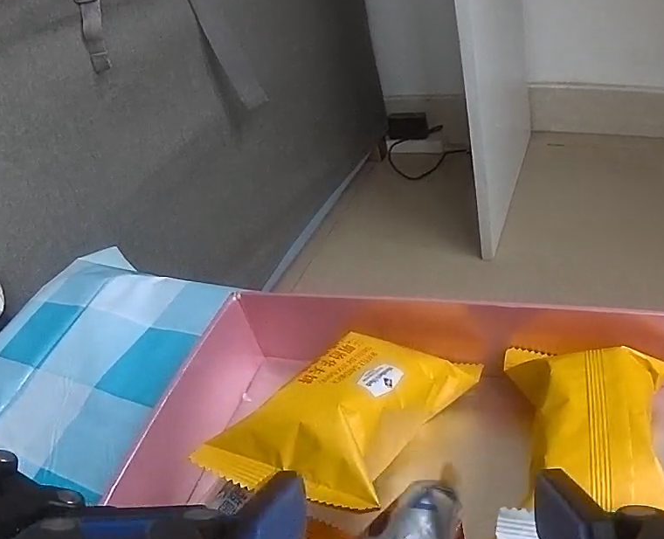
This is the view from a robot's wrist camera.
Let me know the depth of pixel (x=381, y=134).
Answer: 115.6 cm
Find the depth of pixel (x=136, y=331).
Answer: 39.2 cm
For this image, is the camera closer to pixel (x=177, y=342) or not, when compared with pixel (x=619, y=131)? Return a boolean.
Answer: true
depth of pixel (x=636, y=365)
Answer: 23.0 cm
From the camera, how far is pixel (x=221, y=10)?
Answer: 68.3 cm
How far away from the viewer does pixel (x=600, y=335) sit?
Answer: 25.8 cm
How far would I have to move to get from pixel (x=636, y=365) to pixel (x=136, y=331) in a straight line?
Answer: 28.9 cm
